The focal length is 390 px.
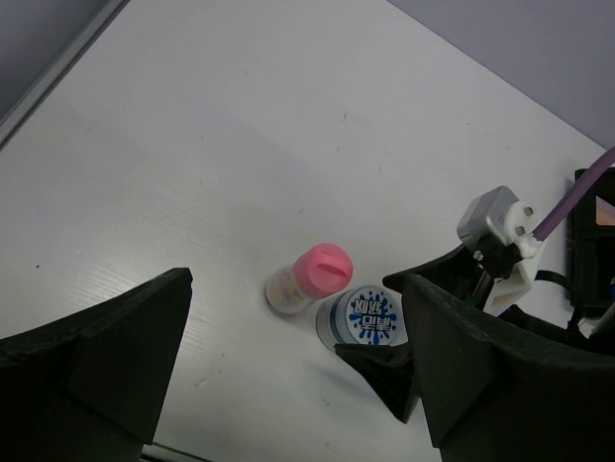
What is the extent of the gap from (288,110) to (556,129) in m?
0.528

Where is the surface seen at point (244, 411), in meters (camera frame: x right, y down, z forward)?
(-0.061, 0.173, 0.367)

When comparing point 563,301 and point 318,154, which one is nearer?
point 318,154

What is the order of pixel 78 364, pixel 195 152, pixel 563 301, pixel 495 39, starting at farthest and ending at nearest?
pixel 495 39 > pixel 563 301 > pixel 195 152 > pixel 78 364

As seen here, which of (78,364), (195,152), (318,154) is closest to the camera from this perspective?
(78,364)

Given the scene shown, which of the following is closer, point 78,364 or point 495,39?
point 78,364

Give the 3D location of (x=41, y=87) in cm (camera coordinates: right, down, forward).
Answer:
(-27.4, -14.7, 40.0)

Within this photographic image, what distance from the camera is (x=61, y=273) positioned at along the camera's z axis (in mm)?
349

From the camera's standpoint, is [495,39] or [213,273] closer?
[213,273]

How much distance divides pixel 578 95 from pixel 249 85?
1.942ft

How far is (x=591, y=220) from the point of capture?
58.7 cm

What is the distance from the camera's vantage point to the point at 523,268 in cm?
21.2

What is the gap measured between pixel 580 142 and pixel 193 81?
0.704m

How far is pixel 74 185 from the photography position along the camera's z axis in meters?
0.377

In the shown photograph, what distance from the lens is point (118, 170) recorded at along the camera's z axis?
397 millimetres

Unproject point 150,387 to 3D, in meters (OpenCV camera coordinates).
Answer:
(-0.047, 0.046, 0.114)

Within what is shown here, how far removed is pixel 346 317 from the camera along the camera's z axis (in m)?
0.362

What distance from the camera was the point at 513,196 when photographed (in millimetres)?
231

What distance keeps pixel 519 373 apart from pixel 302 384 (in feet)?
1.177

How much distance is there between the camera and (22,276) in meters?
0.337

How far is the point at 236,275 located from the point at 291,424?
159mm

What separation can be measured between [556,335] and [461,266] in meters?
0.084

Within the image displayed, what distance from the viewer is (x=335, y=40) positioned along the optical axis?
57.1 cm
